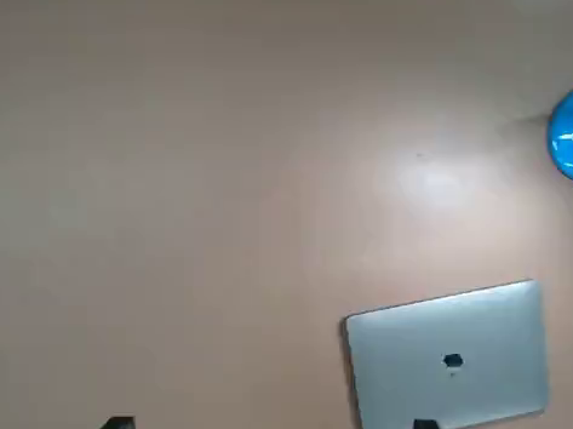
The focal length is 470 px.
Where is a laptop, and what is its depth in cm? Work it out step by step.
Location: (458, 360)
Edge pixels: (355, 382), (544, 345)
Size in pixels = sqrt((544 - 355)^2 + (382 - 345)^2) = 193 px
True size ≈ 29.8 cm
Distance from the camera = focal length * true size / size in pixels = 470 * 29.8 / 193 = 72.6 cm
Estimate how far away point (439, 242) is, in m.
0.687
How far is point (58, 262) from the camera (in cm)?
63.5
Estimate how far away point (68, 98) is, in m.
0.605
